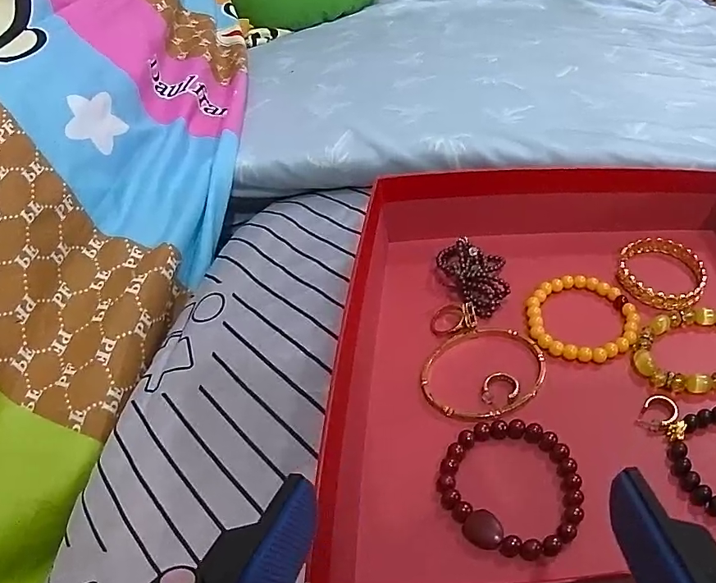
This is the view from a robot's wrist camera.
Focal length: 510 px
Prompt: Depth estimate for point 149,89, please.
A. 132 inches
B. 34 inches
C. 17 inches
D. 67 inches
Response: C.

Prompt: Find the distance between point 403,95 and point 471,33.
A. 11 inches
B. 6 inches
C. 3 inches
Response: A.

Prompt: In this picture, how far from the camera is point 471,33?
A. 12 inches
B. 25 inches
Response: B.

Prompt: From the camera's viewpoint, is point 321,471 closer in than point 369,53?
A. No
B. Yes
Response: B.

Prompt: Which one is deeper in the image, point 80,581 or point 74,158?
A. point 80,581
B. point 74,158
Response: B.

